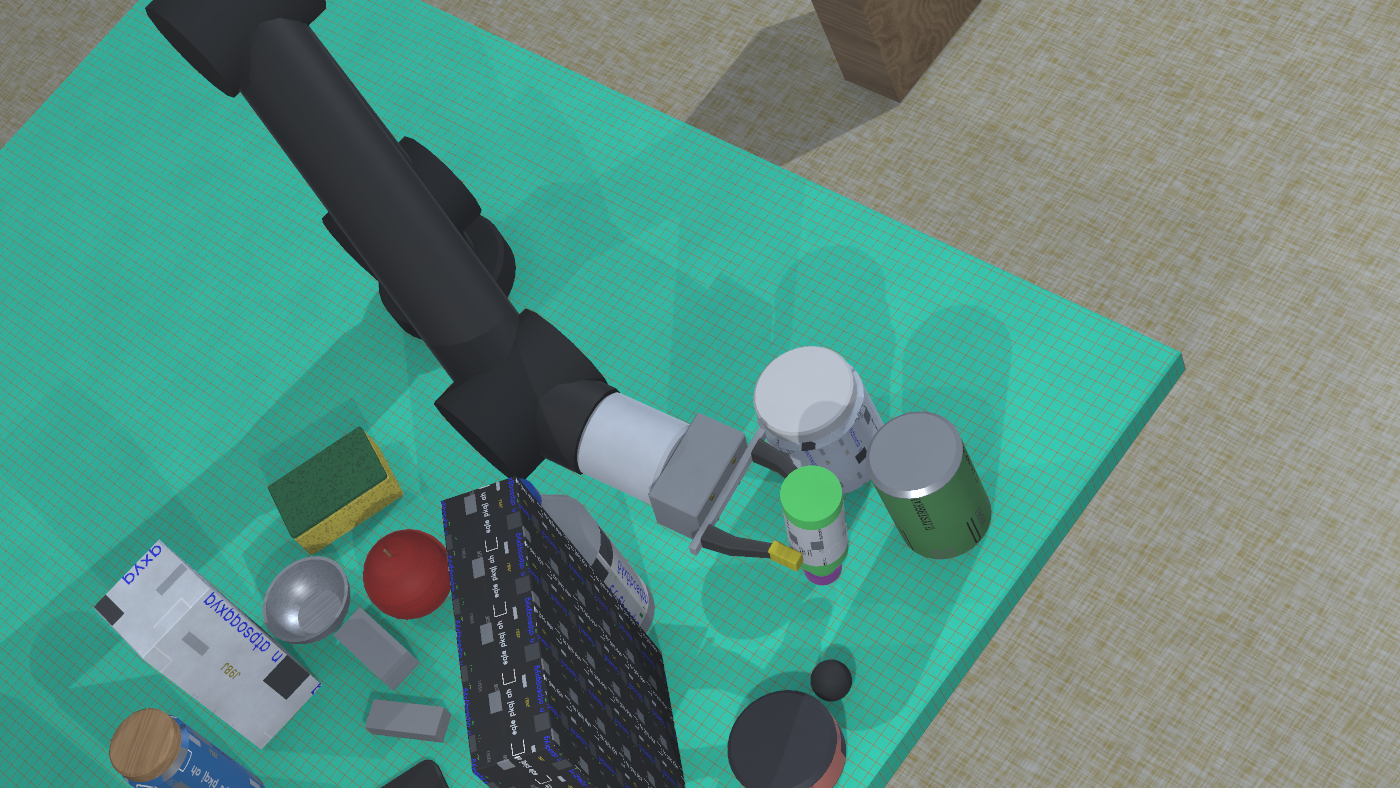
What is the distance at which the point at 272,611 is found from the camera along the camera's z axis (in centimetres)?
181.9

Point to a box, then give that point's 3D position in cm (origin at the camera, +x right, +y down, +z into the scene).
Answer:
(550, 656), at (-9.8, 17.2, 139.9)

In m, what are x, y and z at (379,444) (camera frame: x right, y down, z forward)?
(-0.285, 0.045, 1.903)

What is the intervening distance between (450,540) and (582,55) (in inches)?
75.66

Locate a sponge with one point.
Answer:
(335,491)

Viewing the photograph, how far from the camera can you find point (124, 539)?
1943mm

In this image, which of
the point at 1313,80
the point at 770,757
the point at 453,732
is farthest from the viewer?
the point at 1313,80

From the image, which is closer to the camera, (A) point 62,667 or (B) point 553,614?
(B) point 553,614

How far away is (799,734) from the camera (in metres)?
1.587

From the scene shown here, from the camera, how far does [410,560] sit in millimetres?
1745

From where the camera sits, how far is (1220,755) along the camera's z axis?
2391 millimetres

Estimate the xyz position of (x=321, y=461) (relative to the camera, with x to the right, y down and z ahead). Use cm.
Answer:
(-33.0, 5.9, 186.4)

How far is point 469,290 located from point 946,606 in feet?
1.445

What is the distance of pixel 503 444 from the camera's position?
1637 millimetres

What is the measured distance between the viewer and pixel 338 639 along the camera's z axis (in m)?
1.779

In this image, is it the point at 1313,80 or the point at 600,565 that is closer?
the point at 600,565

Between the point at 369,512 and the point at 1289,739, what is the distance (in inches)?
43.67

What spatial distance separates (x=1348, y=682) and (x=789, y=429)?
102.9 centimetres

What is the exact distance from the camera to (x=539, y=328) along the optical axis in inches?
65.22
